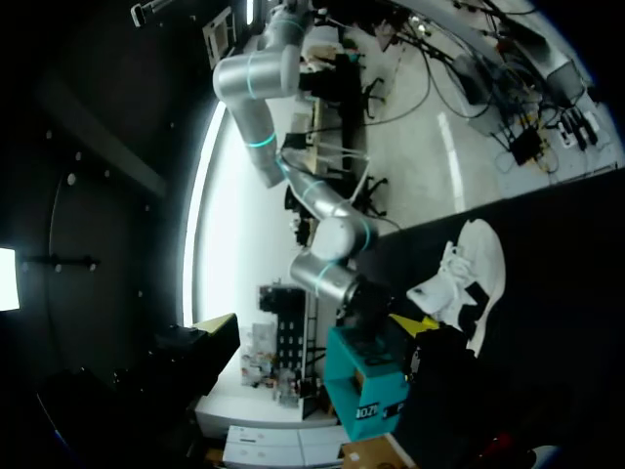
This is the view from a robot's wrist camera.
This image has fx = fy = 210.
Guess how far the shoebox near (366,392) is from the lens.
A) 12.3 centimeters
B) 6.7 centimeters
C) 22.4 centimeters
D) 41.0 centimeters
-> D)
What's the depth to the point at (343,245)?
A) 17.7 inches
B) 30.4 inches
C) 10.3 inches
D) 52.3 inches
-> A)
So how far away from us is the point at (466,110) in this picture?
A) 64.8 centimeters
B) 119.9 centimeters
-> A)
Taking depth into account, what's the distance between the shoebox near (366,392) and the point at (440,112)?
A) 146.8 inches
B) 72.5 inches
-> B)
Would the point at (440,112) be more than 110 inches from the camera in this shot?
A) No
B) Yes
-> A)
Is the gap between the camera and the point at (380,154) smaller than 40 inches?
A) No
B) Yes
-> A)
